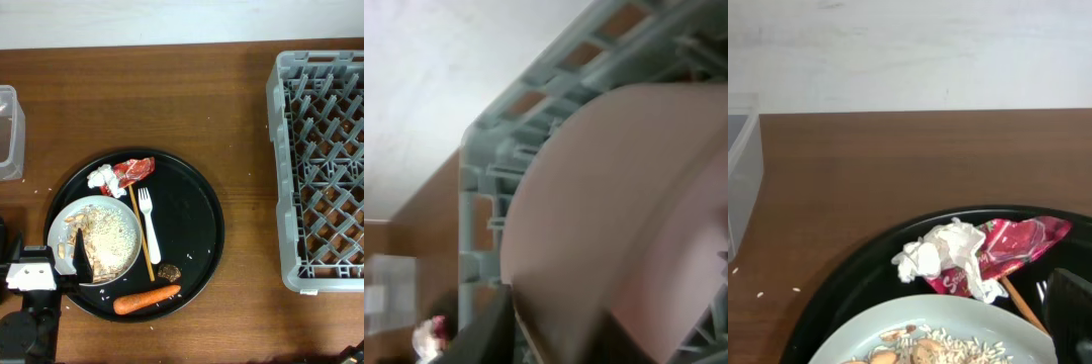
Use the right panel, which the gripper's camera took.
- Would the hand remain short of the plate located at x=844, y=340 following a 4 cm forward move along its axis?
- yes
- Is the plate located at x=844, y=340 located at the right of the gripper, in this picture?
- no
